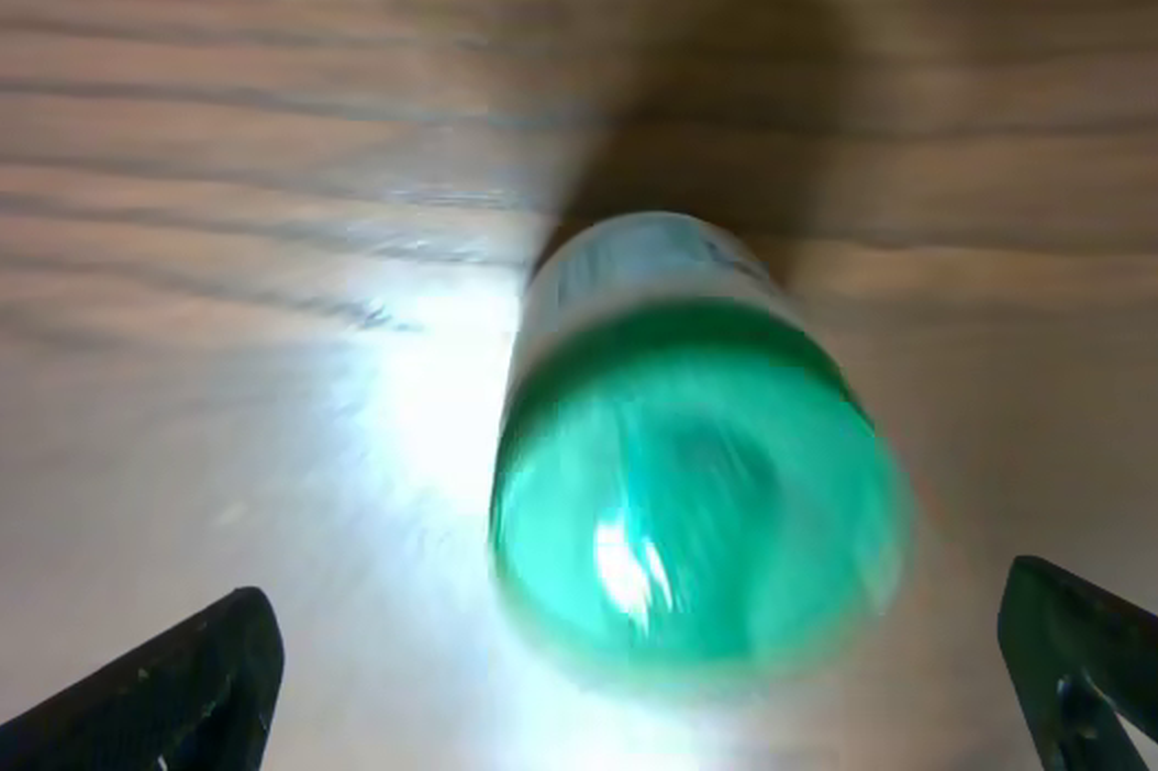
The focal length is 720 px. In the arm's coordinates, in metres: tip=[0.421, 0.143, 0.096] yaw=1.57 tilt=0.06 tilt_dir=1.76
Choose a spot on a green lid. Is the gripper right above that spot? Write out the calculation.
Green lid: at (699, 497)
Spot straight below the gripper: (615, 557)
Offset right in the picture ≈ 0.012 m
Offset up in the picture ≈ 0.011 m
Picture right, in the arm's axes = (cos(yaw), sin(yaw)) = (cos(1.57), sin(1.57)) = (0.001, 1.000)
Picture up, in the arm's axes = (-sin(yaw), cos(yaw)) = (-1.000, 0.001)
Move = offset right * picture right + offset up * picture up = 0.012 * (0.001, 1.000) + 0.011 * (-1.000, 0.001) = (-0.011, 0.012) m
New position = tip + move = (0.421, 0.143) + (-0.011, 0.012) = (0.410, 0.155) m
Distance to move = sqrt((-0.011)^2 + 0.012^2) = 0.016 m
Lined up (within 0.02 m)? 0.016 < 0.02, so yes
